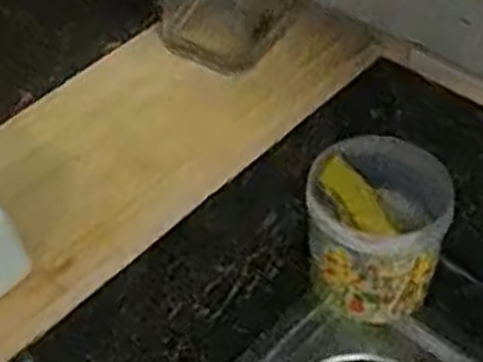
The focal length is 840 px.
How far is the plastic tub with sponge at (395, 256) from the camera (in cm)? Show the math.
Edges: (377, 135), (377, 324)
True size: about 16.2 cm
Size in the image = 324 - 135 = 189 px
Distance = focal length * true size / size in the image = 840 * 16.2 / 189 = 72.0 cm
